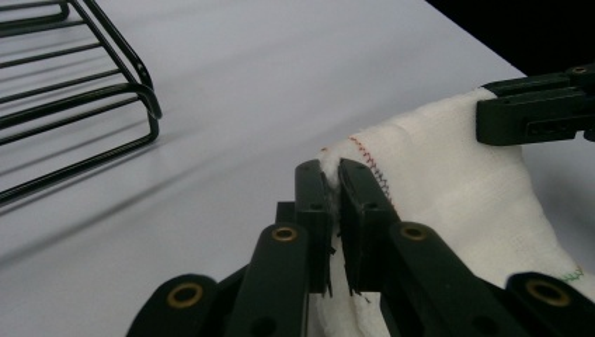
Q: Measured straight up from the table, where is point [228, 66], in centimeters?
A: It's 0.0 centimetres up.
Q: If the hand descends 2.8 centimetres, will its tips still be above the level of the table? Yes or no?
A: yes
